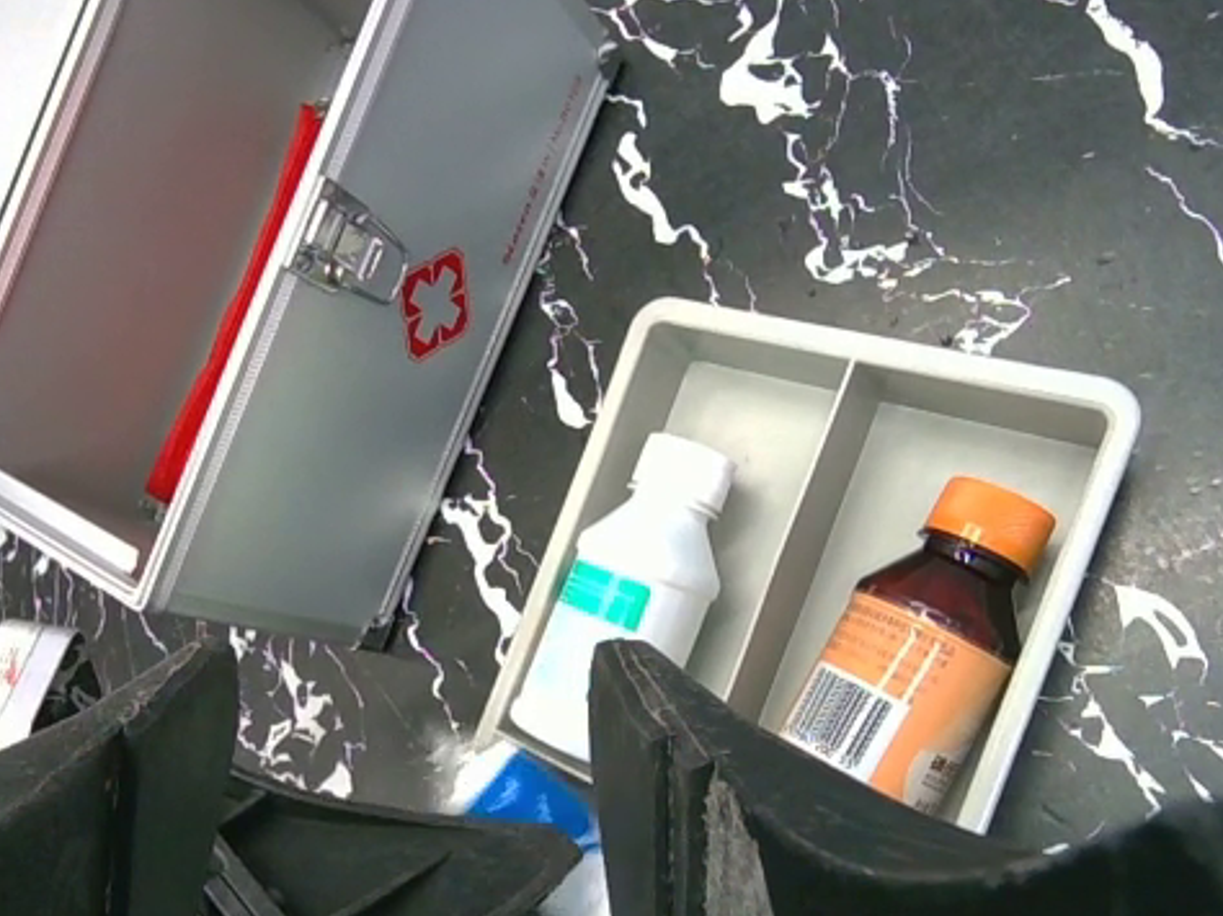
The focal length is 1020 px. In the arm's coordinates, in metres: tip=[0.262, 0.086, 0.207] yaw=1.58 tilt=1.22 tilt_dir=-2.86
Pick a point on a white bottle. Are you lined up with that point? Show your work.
White bottle: at (638, 584)
Where the gripper would land, going straight down: (799, 730)
Offset right in the image ≈ -0.030 m
Offset up in the image ≈ 0.041 m
Image right, in the arm's axes = (cos(yaw), sin(yaw)) = (cos(1.58), sin(1.58)) = (-0.009, 1.000)
Image up, in the arm's axes = (-sin(yaw), cos(yaw)) = (-1.000, -0.009)
Move = offset right * image right + offset up * image up = -0.030 * (-0.009, 1.000) + 0.041 * (-1.000, -0.009) = (-0.041, -0.030) m
New position = tip + move = (0.262, 0.086) + (-0.041, -0.030) = (0.221, 0.056) m
Distance to move = sqrt((-0.041)^2 + (-0.030)^2) = 0.051 m
Lined up (within 0.02 m)? 0.051 >= 0.02, so no
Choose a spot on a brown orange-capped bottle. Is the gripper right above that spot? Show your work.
Brown orange-capped bottle: at (914, 664)
Where the gripper would land, going straight down: (799, 730)
Offset right in the image ≈ 0.042 m
Offset up in the image ≈ 0.013 m
Image right, in the arm's axes = (cos(yaw), sin(yaw)) = (cos(1.58), sin(1.58)) = (-0.009, 1.000)
Image up, in the arm's axes = (-sin(yaw), cos(yaw)) = (-1.000, -0.009)
Move = offset right * image right + offset up * image up = 0.042 * (-0.009, 1.000) + 0.013 * (-1.000, -0.009) = (-0.013, 0.042) m
New position = tip + move = (0.262, 0.086) + (-0.013, 0.042) = (0.249, 0.128) m
Distance to move = sqrt((-0.013)^2 + 0.042^2) = 0.044 m
Lined up (within 0.02 m)? 0.044 >= 0.02, so no
